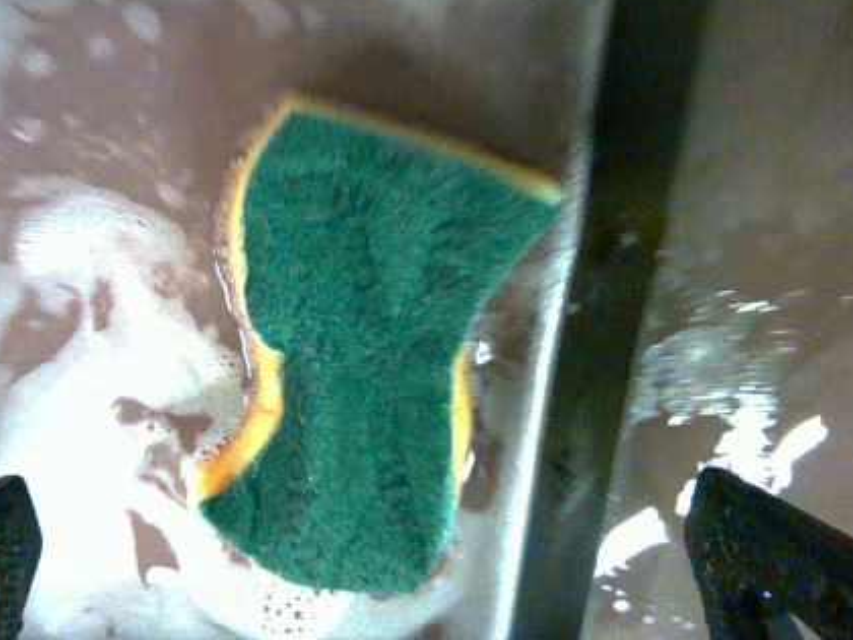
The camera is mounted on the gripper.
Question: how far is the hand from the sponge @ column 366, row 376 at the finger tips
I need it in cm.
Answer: 6 cm

